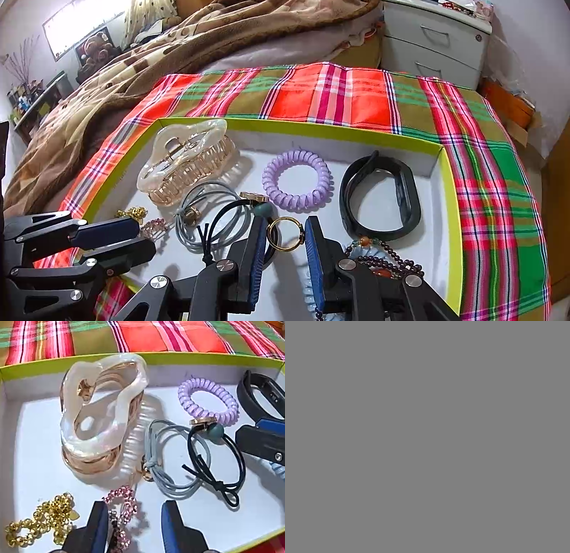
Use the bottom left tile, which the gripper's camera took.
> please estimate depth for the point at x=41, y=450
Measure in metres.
Close to 0.156 m.
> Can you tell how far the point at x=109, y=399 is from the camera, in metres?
Roughly 0.193 m from the viewpoint.
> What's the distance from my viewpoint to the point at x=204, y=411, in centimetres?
About 19.4 cm.
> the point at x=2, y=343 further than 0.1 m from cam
Yep
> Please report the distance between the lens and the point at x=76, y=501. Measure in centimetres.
It's 13.9 cm away.
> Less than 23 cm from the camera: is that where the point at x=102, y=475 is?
Yep
